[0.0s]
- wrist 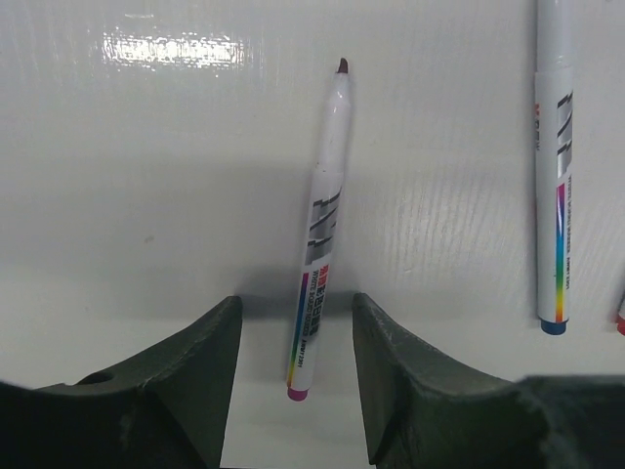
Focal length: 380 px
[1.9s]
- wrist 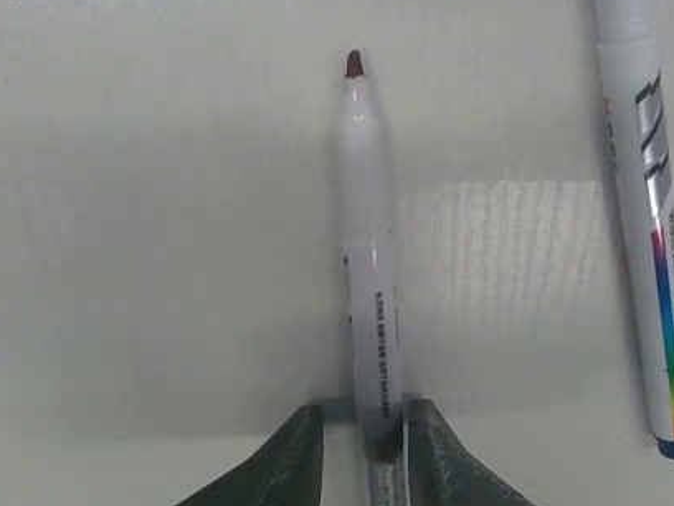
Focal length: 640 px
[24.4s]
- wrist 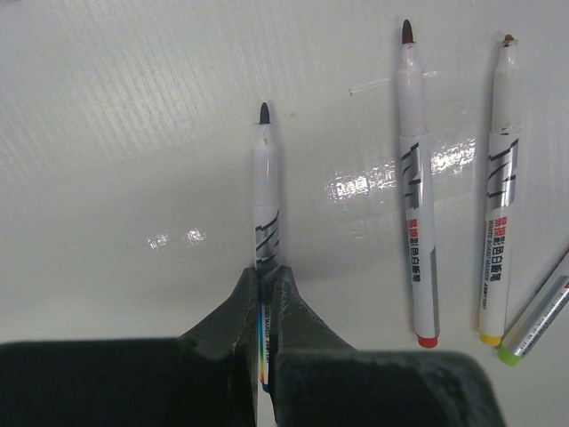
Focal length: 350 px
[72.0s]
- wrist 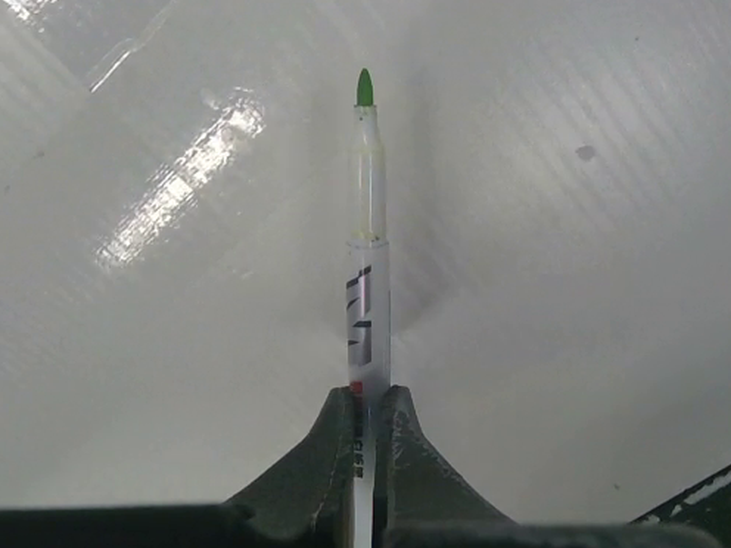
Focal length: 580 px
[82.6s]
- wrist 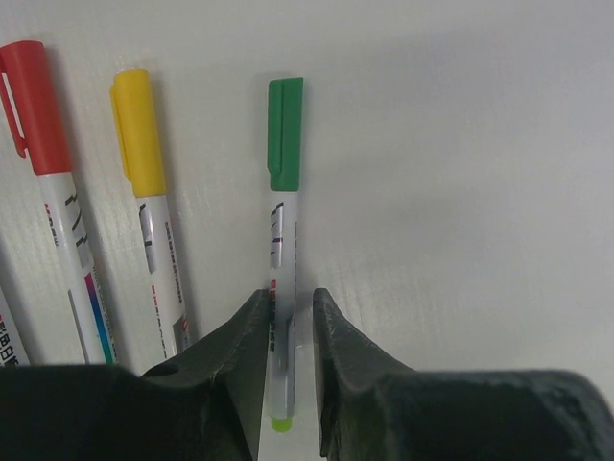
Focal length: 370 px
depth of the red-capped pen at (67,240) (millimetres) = 127
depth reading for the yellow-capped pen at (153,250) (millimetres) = 133
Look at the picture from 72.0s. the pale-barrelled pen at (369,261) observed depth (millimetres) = 130
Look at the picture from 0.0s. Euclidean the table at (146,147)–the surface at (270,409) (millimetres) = 125
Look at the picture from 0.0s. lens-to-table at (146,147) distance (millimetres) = 124
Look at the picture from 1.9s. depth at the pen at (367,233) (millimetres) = 117
